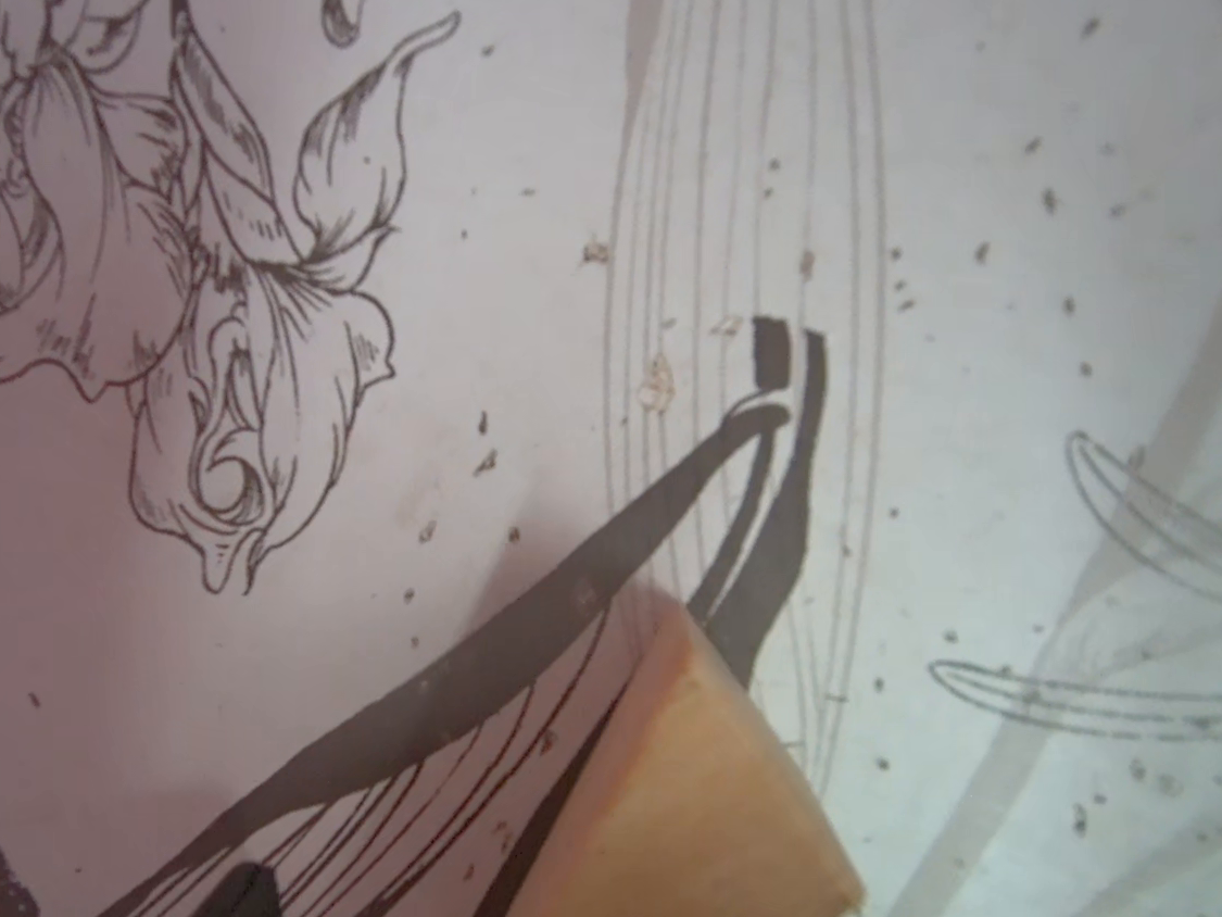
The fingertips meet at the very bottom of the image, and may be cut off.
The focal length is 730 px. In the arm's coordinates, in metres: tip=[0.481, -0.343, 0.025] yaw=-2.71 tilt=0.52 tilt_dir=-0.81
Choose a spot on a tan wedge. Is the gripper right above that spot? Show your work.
Tan wedge: at (658, 839)
Going straight down, the gripper lands at: (506, 909)
Gap right in the picture: about 0.019 m
Gap up in the picture: about 0.019 m
Picture right, in the arm's axes = (cos(yaw), sin(yaw)) = (cos(-2.71), sin(-2.71)) = (-0.908, -0.418)
Picture up, in the arm's axes = (-sin(yaw), cos(yaw)) = (0.418, -0.908)
Move = gap right * picture right + gap up * picture up = 0.019 * (-0.908, -0.418) + 0.019 * (0.418, -0.908) = (-0.009, -0.025) m
Goal = tip + move = (0.481, -0.343) + (-0.009, -0.025) = (0.472, -0.368) m
Distance to move = sqrt((-0.009)^2 + (-0.025)^2) = 0.027 m
Lined up (within 0.02 m)? 0.027 >= 0.02, so no
